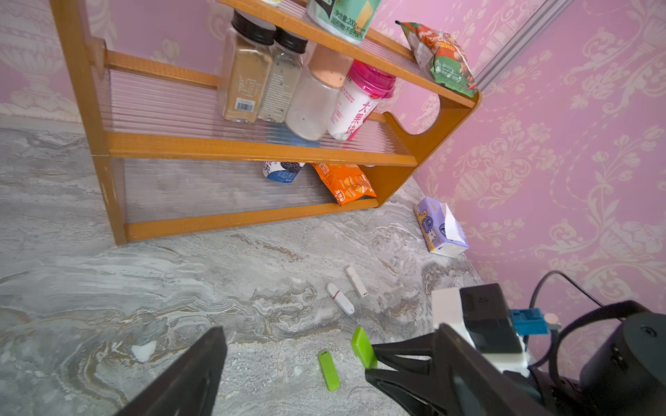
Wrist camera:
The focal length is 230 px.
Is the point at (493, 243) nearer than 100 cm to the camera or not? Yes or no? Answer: Yes
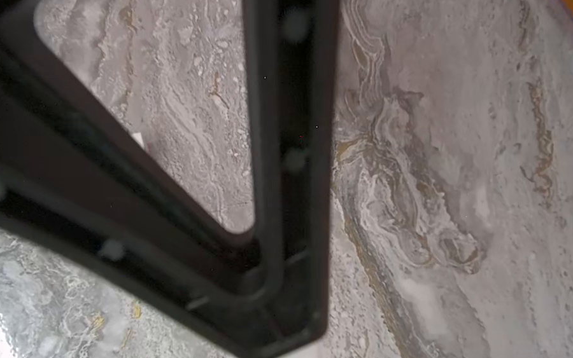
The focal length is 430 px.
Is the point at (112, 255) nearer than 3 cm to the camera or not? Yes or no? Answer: No
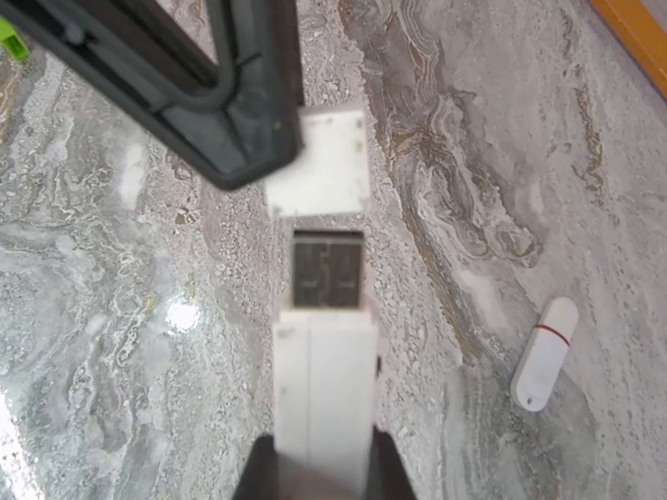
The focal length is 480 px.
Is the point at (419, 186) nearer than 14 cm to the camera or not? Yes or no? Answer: No
